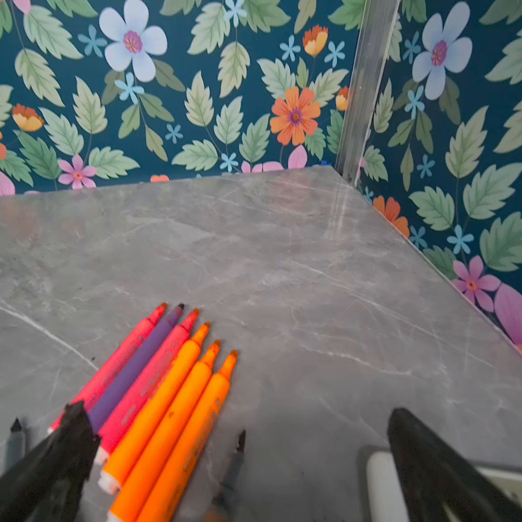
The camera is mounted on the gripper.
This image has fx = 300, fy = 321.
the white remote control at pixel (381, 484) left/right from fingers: 8.8 cm right.
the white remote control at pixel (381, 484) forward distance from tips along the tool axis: 3.9 cm.
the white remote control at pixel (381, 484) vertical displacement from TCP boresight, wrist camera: 10.4 cm down.
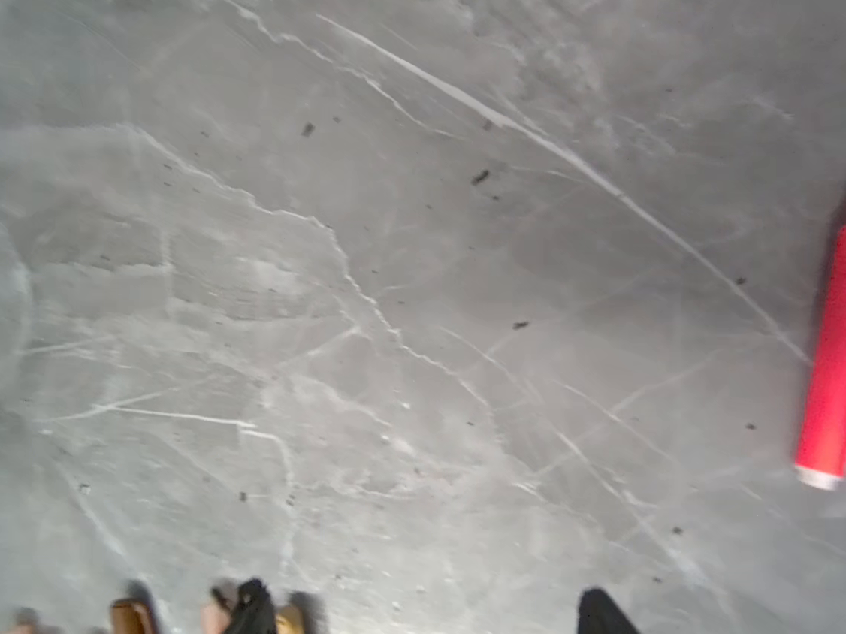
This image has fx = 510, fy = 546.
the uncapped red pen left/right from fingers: 16.3 cm right.
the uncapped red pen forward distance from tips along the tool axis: 11.3 cm.
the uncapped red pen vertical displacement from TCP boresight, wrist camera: 0.1 cm up.
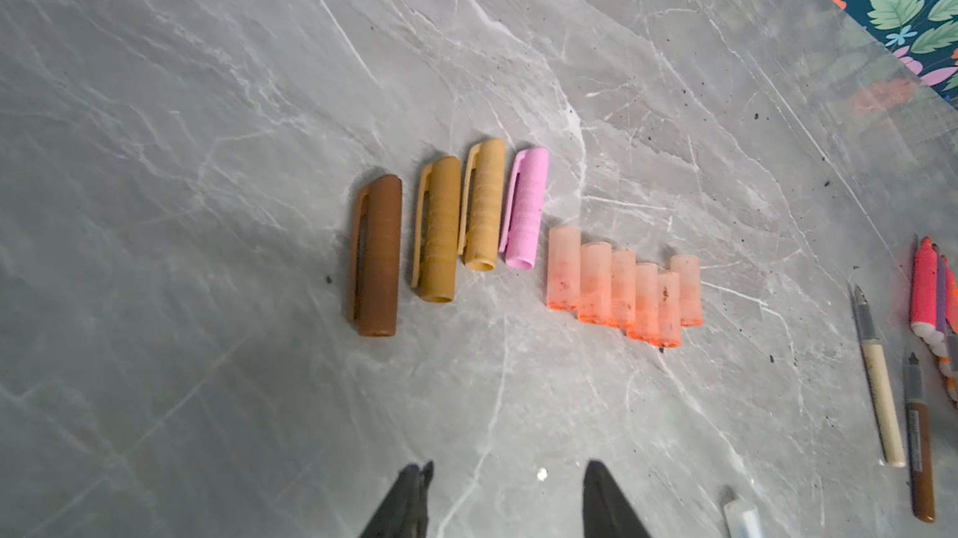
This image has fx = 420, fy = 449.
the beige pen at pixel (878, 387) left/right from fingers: 27.2 cm right.
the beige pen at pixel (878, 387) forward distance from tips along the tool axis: 16.8 cm.
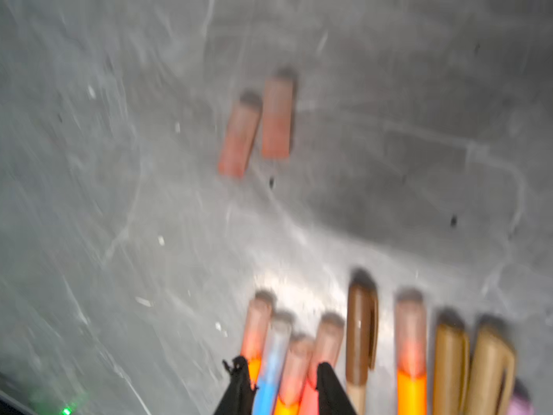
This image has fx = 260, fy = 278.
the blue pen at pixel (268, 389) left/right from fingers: 0.7 cm left.
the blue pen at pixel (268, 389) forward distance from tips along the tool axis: 5.0 cm.
